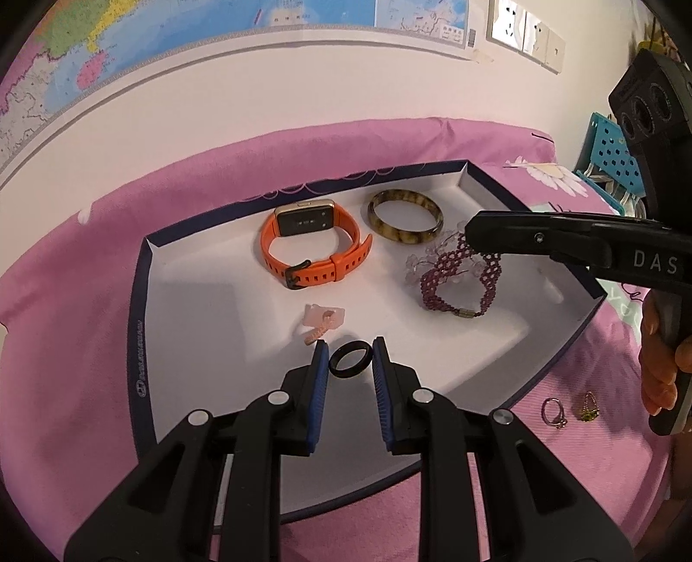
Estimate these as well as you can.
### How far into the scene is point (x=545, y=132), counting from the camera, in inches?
Roughly 15.5 inches

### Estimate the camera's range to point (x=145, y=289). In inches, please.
Roughly 5.3 inches

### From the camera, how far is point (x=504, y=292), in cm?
Roughly 16.7 centimeters

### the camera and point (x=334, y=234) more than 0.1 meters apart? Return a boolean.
True

